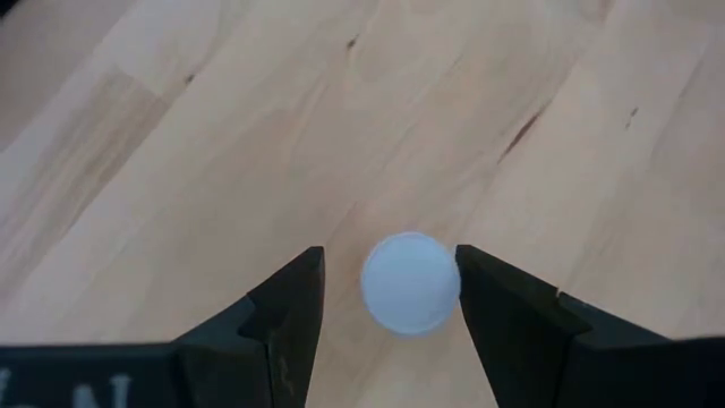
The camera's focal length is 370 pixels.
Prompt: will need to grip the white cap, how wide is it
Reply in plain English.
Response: The physical width of the white cap comes out to 0.026m.

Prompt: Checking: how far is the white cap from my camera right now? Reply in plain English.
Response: The white cap lies at roughly 0.096m from the camera.

